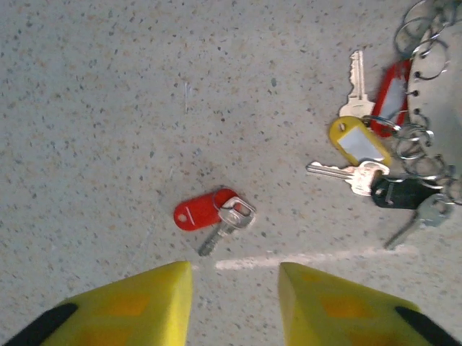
(1) If this photo were flipped vertically, top to bottom, would the black-tagged key located at (397, 194) be on the right or left side of the red-tagged key located at (195, 214)?
Solution: Right
(2) Suppose the image were accidentally flipped horizontally. Would the black-tagged key located at (397, 194) then show up to the right or left of the red-tagged key located at (195, 214)?
Solution: Left
